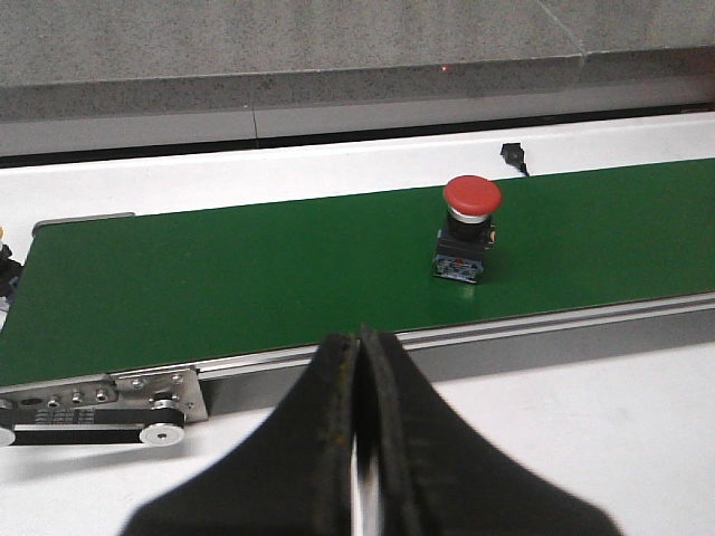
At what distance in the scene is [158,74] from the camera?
21.90 inches

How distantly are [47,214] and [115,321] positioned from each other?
0.237 m

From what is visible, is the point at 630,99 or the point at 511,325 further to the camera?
the point at 630,99

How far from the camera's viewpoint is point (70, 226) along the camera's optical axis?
438mm

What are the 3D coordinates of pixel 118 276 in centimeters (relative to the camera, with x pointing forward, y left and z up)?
(40.3, 17.5, -2.4)

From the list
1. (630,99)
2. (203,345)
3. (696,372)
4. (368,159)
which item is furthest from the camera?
(630,99)

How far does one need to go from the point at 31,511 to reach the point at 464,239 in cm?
33.1

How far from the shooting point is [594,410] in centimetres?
40.9

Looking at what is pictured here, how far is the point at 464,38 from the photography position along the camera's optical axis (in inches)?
24.75

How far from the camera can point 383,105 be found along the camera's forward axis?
2.056 feet

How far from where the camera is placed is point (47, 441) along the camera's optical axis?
0.344 meters

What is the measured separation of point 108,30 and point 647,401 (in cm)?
64.9

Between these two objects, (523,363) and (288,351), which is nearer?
(288,351)

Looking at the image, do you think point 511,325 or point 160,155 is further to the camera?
point 160,155

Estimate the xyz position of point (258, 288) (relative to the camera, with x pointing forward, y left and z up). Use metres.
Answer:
(0.397, 0.072, -0.033)

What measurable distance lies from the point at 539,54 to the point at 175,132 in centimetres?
40.9

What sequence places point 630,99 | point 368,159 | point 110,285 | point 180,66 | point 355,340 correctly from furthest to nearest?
point 630,99 → point 368,159 → point 180,66 → point 110,285 → point 355,340

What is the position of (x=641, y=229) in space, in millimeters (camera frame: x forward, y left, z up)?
(444, -228, 11)

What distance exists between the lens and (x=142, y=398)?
0.359 metres

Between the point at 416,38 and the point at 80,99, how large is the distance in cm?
36.4

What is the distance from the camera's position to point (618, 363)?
438 millimetres

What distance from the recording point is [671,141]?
66.1 centimetres

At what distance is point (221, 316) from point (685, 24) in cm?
65.0
